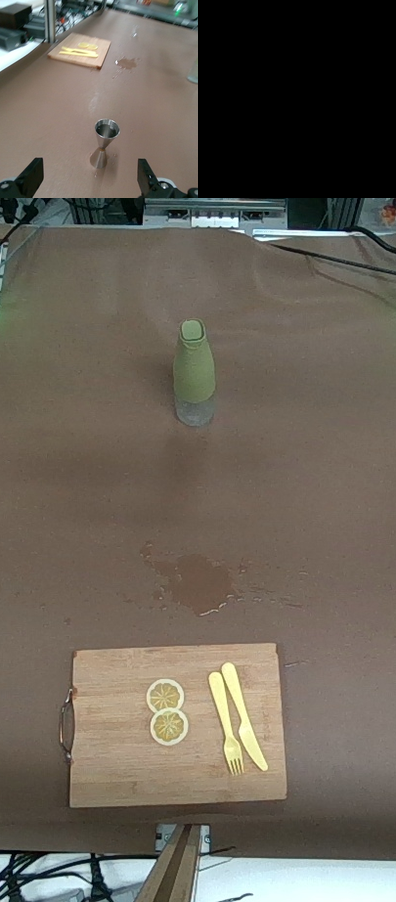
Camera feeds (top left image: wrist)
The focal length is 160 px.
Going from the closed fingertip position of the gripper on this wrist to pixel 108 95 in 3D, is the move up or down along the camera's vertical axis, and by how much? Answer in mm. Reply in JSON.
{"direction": "up", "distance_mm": 78}

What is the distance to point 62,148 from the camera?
380mm

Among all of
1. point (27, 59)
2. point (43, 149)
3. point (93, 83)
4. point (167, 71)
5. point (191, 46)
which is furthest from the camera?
point (191, 46)

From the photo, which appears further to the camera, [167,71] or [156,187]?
[167,71]

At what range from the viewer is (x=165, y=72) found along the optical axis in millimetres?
781

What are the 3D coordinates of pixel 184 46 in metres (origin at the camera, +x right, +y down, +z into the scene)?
(0.618, -0.379, 1.148)

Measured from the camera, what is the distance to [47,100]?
1.631 feet

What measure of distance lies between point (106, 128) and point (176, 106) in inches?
14.80

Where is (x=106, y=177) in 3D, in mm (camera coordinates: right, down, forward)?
(16, 169, 342)

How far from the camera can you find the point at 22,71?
1.966ft

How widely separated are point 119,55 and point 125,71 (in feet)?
0.527

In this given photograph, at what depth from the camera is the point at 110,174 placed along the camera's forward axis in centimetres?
34.8

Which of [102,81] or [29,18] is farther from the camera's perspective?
[29,18]

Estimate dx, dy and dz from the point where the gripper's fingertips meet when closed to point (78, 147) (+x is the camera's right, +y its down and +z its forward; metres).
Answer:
(-0.042, 0.053, 0.226)

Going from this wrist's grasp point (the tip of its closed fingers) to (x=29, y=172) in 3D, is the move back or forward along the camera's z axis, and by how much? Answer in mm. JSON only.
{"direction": "back", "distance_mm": 40}

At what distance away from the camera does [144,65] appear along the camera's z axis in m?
0.803

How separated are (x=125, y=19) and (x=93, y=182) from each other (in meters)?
1.544

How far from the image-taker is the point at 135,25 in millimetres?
1386

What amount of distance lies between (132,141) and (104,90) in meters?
0.223

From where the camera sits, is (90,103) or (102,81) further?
(102,81)

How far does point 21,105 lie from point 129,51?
25.93 inches

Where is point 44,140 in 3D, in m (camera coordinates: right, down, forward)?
(-0.132, 0.102, 0.388)

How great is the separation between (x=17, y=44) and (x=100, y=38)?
481 mm

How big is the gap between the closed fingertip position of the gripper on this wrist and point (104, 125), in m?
0.155

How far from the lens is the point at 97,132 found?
31.0cm

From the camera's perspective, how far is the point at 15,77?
562mm

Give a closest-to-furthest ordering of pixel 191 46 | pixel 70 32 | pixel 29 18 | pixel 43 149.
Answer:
pixel 43 149
pixel 29 18
pixel 70 32
pixel 191 46
